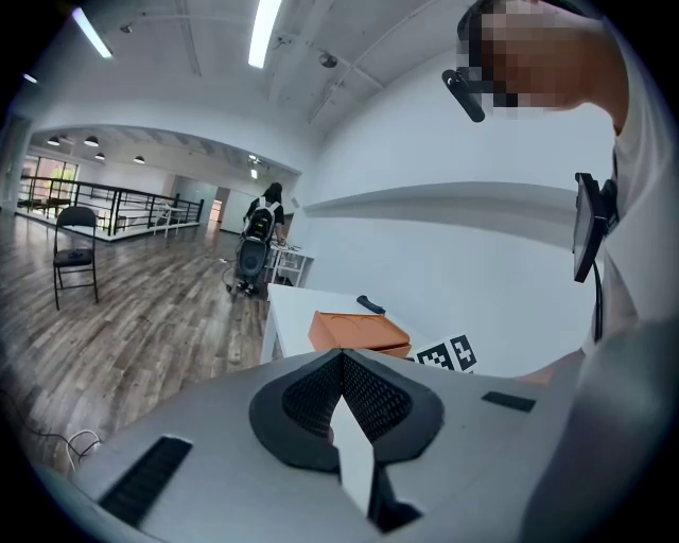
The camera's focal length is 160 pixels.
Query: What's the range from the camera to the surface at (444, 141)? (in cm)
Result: ~64.9cm
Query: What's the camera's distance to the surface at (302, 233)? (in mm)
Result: ~2743mm
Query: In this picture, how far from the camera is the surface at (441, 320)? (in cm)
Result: ~72.7cm
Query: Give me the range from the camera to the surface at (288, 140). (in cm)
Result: ~227.8cm
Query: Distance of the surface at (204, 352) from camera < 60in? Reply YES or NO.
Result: YES
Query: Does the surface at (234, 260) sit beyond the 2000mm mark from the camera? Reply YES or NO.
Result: YES
